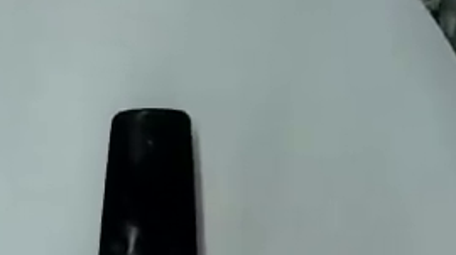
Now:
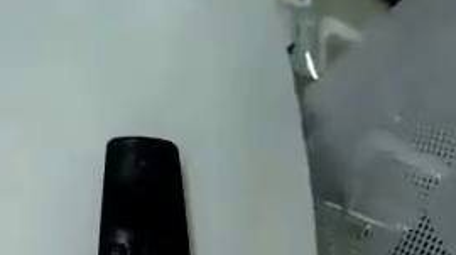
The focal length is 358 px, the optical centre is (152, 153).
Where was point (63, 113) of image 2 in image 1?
[353, 134]
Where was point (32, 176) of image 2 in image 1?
[374, 219]
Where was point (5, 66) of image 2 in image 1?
[246, 74]
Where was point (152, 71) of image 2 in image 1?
[380, 65]
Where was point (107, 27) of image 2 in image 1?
[301, 8]
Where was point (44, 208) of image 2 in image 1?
[400, 250]
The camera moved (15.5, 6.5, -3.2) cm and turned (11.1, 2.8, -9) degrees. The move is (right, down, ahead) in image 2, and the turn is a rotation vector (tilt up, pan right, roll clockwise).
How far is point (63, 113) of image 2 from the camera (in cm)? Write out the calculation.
Match in image 1: (353, 134)
Lens distortion: too large to triangulate
Estimated depth ≈ 21.2 cm
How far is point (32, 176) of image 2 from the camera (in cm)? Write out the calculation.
Match in image 1: (374, 219)
Lens distortion: too large to triangulate
Estimated depth ≈ 17.6 cm
